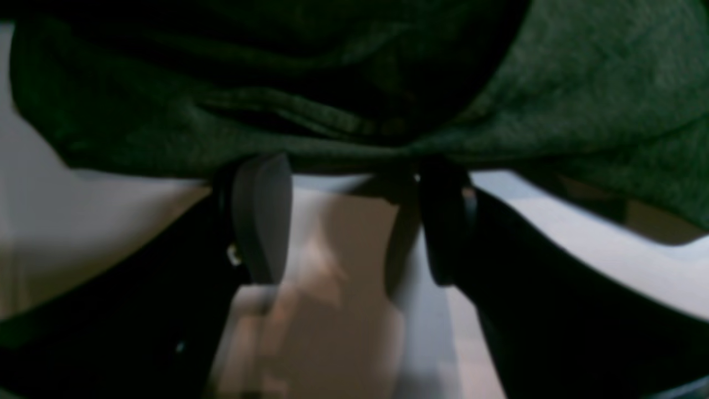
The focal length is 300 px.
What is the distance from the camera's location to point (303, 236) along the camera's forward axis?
0.12 metres

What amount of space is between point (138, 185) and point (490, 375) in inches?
6.08

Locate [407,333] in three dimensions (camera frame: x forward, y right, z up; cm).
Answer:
(11.6, 2.0, -5.1)

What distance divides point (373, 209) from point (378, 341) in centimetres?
5.0

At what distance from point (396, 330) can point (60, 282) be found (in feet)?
0.44

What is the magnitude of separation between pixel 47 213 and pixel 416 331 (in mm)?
154

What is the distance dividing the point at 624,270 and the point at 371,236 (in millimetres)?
94

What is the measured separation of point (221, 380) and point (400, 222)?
0.09 m

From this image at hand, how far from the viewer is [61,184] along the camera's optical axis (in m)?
0.12

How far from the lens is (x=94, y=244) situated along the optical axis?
0.391ft

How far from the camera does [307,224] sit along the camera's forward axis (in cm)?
11.7

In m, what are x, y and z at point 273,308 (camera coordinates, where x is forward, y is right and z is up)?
(0.118, -0.032, -0.042)

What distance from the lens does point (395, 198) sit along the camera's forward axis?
0.380ft

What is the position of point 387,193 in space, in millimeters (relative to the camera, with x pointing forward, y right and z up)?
(116, 12, 3)

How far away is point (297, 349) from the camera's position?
11.7 centimetres

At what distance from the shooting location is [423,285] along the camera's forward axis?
11.6 cm

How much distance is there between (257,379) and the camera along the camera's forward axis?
0.12 m

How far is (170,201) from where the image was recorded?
0.12 meters
